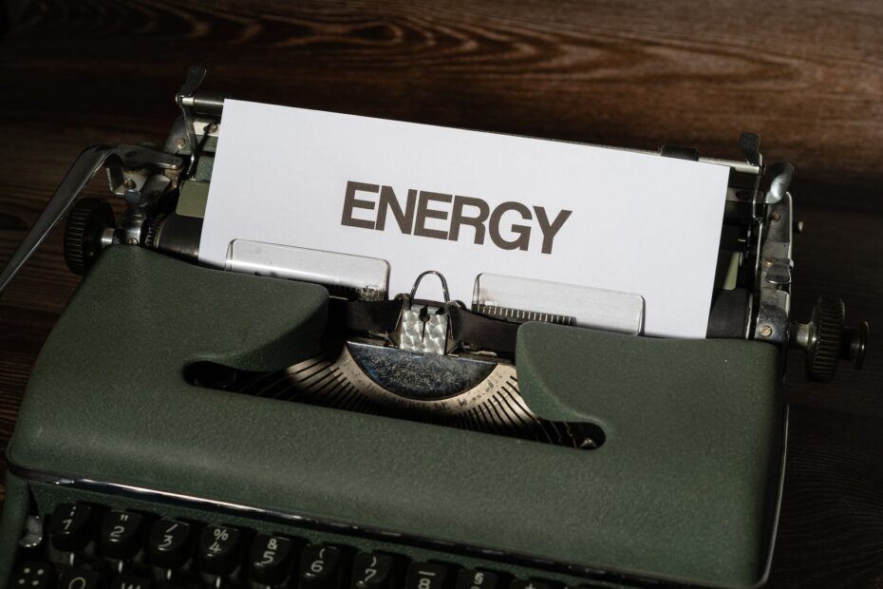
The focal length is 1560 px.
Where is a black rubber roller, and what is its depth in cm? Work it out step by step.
Pixel: (85, 233)
Edges: (73, 272), (97, 199)
Size in pixels = sqrt((97 - 73)^2 + (272 - 199)^2) = 77 px
True size: about 3.2 cm
Depth = focal length * true size / size in pixels = 1560 * 3.2 / 77 = 64.8 cm
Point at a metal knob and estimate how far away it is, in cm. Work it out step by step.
Pixel: (830, 339)
Edges: (824, 382), (835, 298)
Size in pixels = sqrt((835 - 824)^2 + (382 - 298)^2) = 85 px
True size: about 3.4 cm
Depth = focal length * true size / size in pixels = 1560 * 3.4 / 85 = 62.4 cm
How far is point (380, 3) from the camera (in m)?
0.841
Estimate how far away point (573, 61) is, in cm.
81.7
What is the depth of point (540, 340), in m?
0.615
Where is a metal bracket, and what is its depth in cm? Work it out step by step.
Pixel: (776, 275)
Edges: (772, 341), (785, 193)
Size in pixels = sqrt((785 - 772)^2 + (341 - 193)^2) = 149 px
True size: about 6.0 cm
Depth = focal length * true size / size in pixels = 1560 * 6.0 / 149 = 62.8 cm
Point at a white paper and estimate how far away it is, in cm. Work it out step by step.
Pixel: (591, 183)
Edges: (215, 168), (716, 244)
Size in pixels = sqrt((716 - 215)^2 + (244 - 168)^2) = 507 px
True size: about 20.6 cm
Depth = focal length * true size / size in pixels = 1560 * 20.6 / 507 = 63.4 cm
